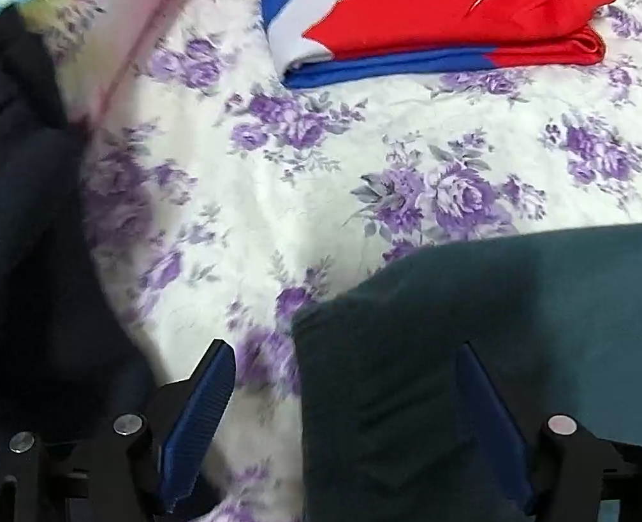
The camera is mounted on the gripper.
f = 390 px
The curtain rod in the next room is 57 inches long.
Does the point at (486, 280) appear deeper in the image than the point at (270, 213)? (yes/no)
no

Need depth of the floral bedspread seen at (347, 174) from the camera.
around 16.2 centimeters

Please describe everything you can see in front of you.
A white cloth with purple flowers and grey leaves is spread out below the two gripper fingers. A dark green piece of fabric lies at the lower right, with dark fabric on the left. At the top is a folded item in red, blue and white.

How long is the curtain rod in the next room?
57 inches

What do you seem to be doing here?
You seem to be handling or folding clothes.

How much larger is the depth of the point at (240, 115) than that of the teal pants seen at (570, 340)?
around 5.0 centimeters

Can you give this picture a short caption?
Gripper over fabric on floral cloth

